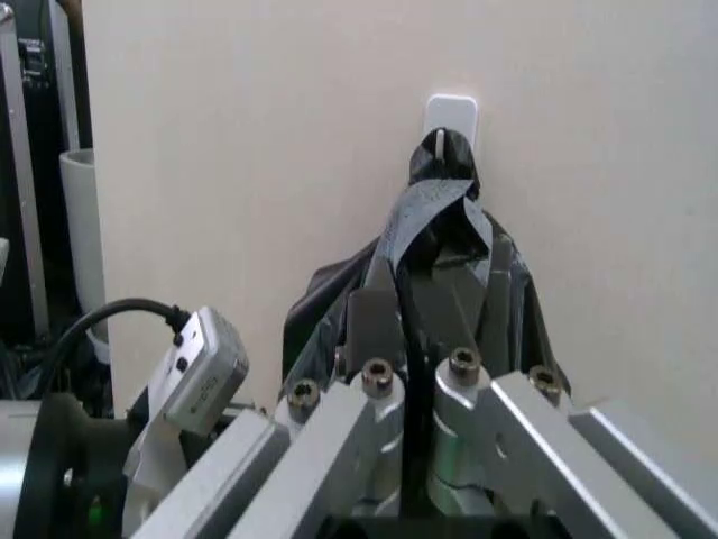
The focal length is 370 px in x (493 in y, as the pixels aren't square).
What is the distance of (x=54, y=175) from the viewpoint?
3.484 feet

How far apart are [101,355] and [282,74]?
949 mm

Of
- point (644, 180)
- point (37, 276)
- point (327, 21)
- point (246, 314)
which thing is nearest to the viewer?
point (644, 180)

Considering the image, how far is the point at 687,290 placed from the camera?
0.302m

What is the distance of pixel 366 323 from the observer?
104mm

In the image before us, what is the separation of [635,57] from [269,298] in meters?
0.432

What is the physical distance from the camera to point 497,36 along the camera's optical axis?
333 millimetres

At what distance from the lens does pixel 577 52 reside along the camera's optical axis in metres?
0.309

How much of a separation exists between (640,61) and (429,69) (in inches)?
6.84

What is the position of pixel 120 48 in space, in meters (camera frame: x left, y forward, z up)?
(0.352, 0.548, 0.251)

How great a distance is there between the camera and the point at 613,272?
0.322m

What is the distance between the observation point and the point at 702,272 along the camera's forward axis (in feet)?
0.969

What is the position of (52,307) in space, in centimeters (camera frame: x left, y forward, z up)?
(88.4, 106.4, -7.9)

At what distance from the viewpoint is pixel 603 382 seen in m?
0.339

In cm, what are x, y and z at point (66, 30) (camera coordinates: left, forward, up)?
(82.8, 105.0, 51.9)

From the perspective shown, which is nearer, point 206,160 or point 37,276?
point 206,160

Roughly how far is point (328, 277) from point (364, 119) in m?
0.136

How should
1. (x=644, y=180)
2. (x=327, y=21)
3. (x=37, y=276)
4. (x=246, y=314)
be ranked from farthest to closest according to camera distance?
(x=37, y=276), (x=246, y=314), (x=327, y=21), (x=644, y=180)

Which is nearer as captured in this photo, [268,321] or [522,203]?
[522,203]

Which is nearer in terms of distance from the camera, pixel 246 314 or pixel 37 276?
pixel 246 314

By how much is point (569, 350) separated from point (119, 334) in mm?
721

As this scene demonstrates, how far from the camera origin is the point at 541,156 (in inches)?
13.13

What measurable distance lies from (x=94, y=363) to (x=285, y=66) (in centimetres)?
98.0
